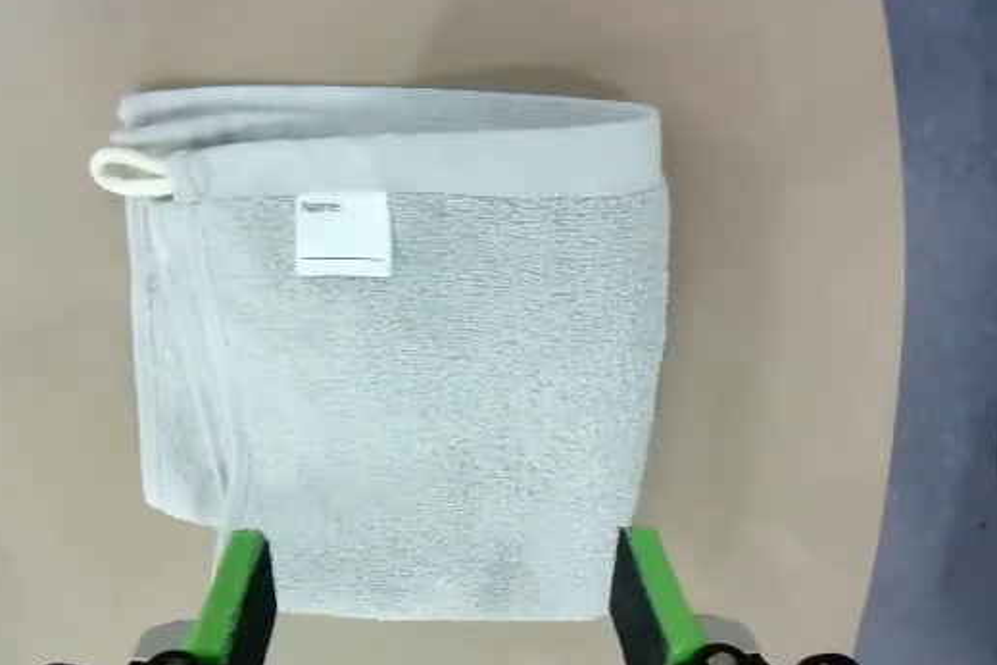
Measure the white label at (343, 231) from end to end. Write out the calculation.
Physical size ≈ 2.6 cm
Opposite edges: (343, 193), (343, 275)
Apparent size = 275 - 193 = 82 px
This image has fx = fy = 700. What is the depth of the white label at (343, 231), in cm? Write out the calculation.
Depth = focal length · physical size / apparent size = 700 · 2.6 / 82 = 22.2 cm
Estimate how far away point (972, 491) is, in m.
1.014
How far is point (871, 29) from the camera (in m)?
0.167
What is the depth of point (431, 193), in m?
0.198
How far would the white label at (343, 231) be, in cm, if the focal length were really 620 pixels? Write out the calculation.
Depth = focal length · physical size / apparent size = 620 · 2.6 / 82 = 19.7 cm
